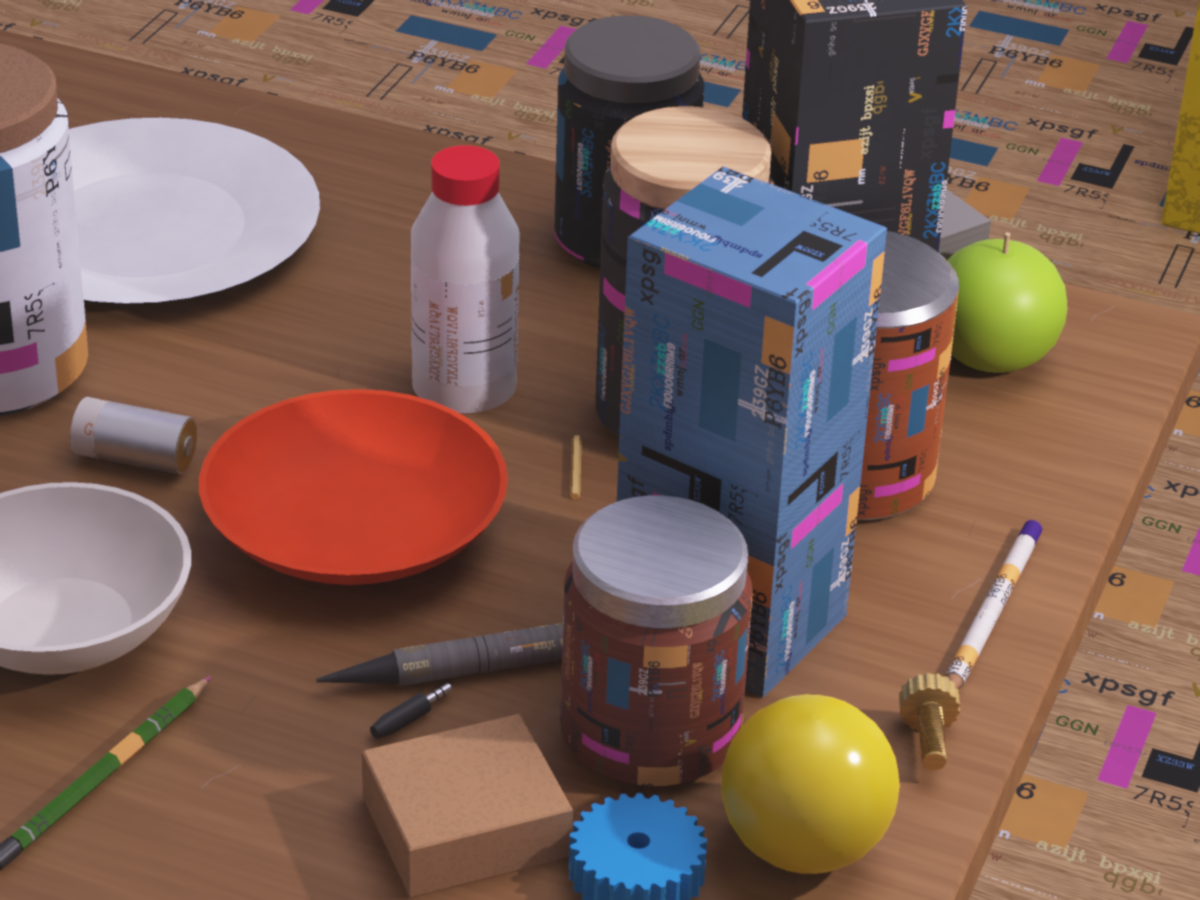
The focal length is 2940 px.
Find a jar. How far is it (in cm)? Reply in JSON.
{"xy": [655, 640], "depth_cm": 110.0}
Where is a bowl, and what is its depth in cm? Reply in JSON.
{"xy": [353, 485], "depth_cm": 129.4}
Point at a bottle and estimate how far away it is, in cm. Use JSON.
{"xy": [465, 286], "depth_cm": 130.6}
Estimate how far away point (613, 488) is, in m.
1.304
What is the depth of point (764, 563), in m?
1.155
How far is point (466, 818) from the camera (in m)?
1.095
